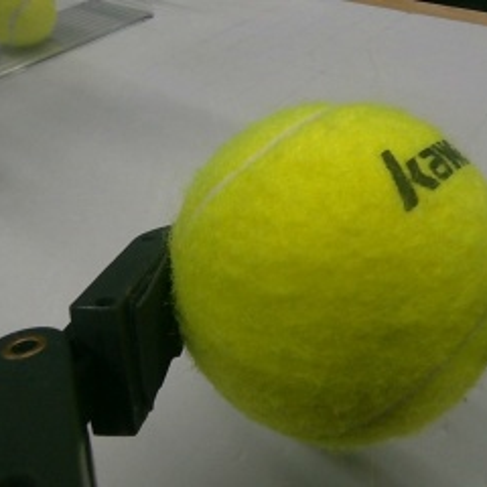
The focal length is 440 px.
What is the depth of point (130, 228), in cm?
20.7
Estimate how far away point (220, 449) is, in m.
0.14
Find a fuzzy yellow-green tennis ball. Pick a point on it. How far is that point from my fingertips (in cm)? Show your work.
Where the fingertips would meet: at (330, 269), depth ≈ 11.2 cm
Fuzzy yellow-green tennis ball: at (341, 248), depth ≈ 5.0 cm
Ahead = object depth - fingertip depth = 5.0 - 11.2 = -6.2 cm
Right of the fingertips ≈ -0.4 cm
Down from the fingertips ≈ -0.6 cm
Straight-line distance = sqrt(ahead^2 + right^2 + down^2) = sqrt((-6.2)^2 + (-0.4)^2 + (-0.6)^2) = 6.2 cm
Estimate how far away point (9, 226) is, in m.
0.21
